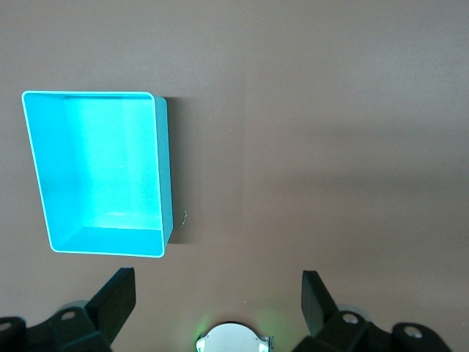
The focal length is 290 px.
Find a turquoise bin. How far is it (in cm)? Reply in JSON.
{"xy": [100, 147], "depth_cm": 62.1}
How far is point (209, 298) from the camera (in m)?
0.72
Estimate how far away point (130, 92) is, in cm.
48.9
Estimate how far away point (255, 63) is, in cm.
55.6
